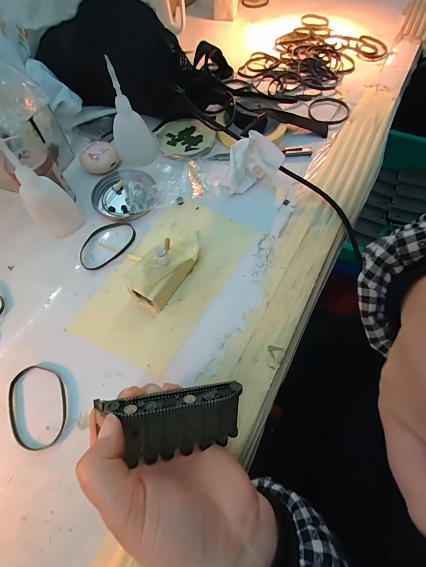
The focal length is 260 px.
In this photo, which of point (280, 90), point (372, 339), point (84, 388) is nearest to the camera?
point (372, 339)

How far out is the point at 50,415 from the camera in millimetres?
224

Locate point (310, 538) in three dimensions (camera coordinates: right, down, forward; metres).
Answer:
(0.056, 0.145, 0.149)

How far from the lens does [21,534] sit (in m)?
0.188

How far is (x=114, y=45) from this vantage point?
1.161 ft

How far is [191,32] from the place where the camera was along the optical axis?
56.2 cm

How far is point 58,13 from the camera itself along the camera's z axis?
0.338 m

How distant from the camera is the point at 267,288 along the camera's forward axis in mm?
271

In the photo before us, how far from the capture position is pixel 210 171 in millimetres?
343

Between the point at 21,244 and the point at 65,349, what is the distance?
146 millimetres

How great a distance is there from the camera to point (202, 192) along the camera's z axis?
12.71 inches

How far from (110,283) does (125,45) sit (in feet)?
1.085

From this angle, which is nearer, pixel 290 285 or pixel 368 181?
pixel 290 285

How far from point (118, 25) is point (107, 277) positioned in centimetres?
35.1

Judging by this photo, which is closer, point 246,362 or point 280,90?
point 246,362

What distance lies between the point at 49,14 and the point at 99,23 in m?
0.061

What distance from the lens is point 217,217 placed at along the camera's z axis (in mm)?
311

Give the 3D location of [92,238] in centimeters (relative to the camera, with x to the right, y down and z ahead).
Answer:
(-14.0, -5.2, 30.5)

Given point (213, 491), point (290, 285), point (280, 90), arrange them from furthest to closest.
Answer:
point (280, 90) → point (290, 285) → point (213, 491)

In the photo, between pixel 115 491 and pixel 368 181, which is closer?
pixel 115 491

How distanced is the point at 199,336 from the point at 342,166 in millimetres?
280

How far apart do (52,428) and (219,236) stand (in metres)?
0.239

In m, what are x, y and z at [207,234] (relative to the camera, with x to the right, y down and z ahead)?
(-0.006, -0.057, 0.301)
